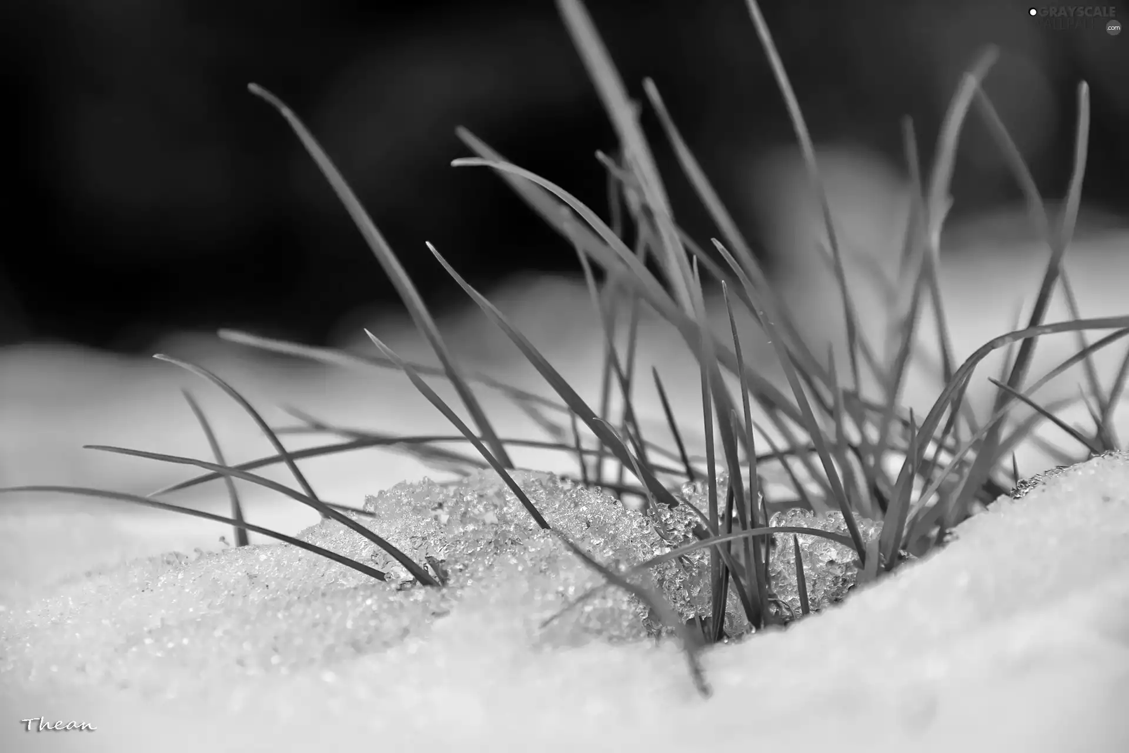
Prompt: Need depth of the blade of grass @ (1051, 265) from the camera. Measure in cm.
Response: 10.5 centimetres.

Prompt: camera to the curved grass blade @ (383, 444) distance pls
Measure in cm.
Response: 11.7 centimetres.

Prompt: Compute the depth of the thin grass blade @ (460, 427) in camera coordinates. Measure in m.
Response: 0.107 metres.

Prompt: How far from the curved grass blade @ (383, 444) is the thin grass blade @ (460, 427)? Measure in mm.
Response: 14 millimetres.

